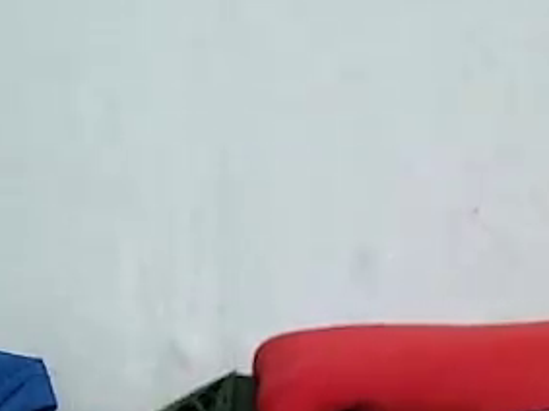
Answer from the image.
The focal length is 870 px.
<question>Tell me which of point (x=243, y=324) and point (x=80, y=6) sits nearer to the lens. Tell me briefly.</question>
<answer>Point (x=243, y=324) is nearer.</answer>
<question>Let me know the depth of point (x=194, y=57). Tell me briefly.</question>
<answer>Somewhere near 0.293 m.</answer>
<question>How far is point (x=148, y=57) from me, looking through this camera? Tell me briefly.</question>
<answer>0.301 m from the camera.</answer>
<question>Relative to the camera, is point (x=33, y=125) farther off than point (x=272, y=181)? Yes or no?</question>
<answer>yes</answer>
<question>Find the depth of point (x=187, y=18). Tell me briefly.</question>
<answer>That's 0.305 m.</answer>
